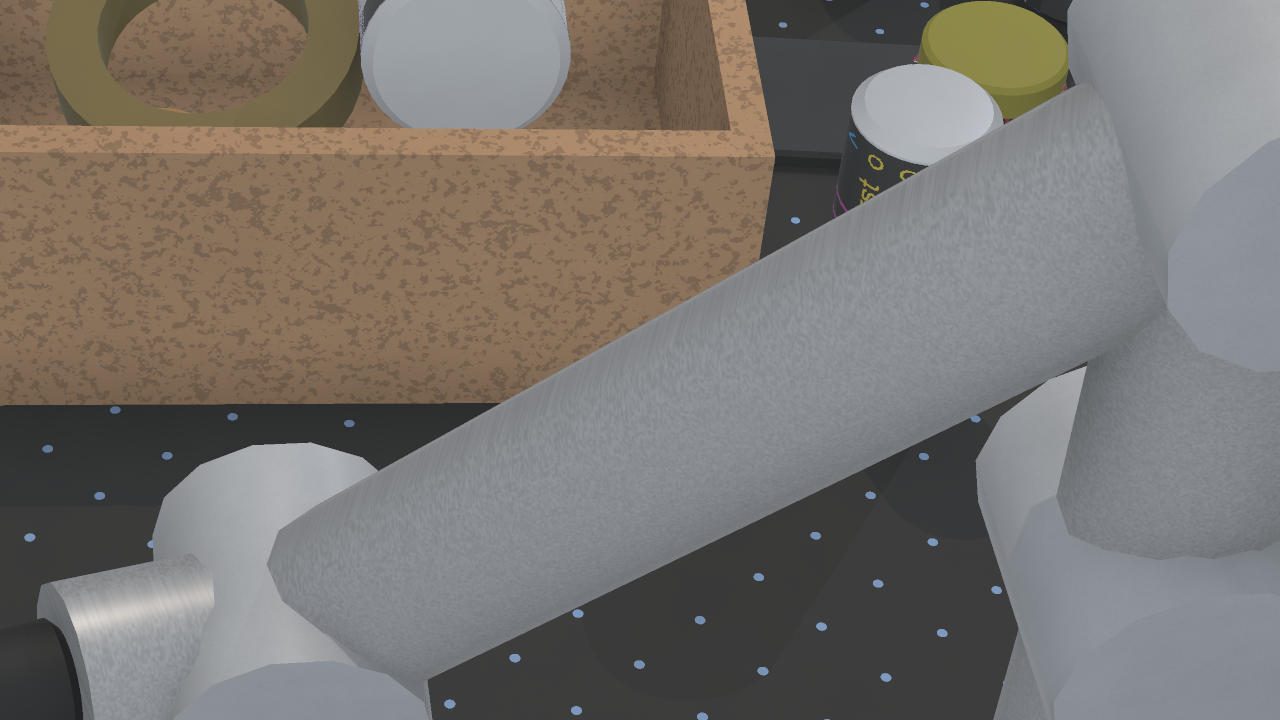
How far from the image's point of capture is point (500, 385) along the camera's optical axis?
1.032m

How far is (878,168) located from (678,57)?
6.41 inches

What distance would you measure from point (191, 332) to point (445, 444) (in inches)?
9.14

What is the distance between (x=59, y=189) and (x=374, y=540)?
22.0 cm

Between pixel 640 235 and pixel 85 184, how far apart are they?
191 mm

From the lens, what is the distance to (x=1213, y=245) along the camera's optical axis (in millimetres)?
621

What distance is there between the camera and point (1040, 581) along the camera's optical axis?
747 millimetres

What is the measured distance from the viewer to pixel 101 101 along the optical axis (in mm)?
998

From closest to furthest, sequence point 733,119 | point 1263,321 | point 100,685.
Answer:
point 1263,321 < point 100,685 < point 733,119

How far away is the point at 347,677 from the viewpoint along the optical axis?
81.2 centimetres

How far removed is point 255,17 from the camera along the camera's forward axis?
1.135m

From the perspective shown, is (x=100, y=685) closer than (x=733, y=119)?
Yes

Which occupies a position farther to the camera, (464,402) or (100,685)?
(464,402)

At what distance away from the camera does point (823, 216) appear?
44.42 inches

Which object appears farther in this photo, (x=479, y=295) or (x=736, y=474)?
(x=479, y=295)

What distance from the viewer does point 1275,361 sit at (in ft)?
2.136

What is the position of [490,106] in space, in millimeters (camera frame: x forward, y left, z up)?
(1002, 53, 90)

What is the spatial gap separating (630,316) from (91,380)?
195 millimetres

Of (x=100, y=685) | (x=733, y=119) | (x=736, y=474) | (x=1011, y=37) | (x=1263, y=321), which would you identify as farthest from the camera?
(x=1011, y=37)

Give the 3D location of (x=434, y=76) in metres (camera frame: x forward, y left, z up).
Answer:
(0.991, 0.072, 0.100)

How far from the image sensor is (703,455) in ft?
2.394

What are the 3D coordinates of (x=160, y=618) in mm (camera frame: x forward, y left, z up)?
(818, 139, -75)

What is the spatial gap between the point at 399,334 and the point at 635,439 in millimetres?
285
